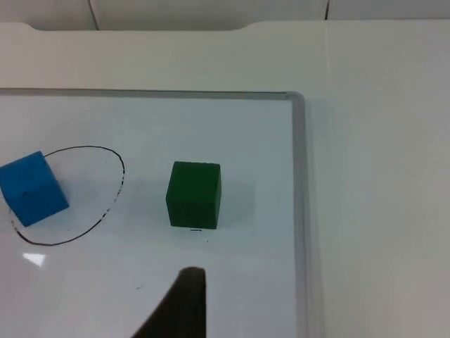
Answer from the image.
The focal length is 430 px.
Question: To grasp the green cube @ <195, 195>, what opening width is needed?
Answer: 2.1 inches

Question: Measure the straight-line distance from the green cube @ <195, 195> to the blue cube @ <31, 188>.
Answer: 6.5 inches

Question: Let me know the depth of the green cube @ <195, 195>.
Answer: 16.2 inches

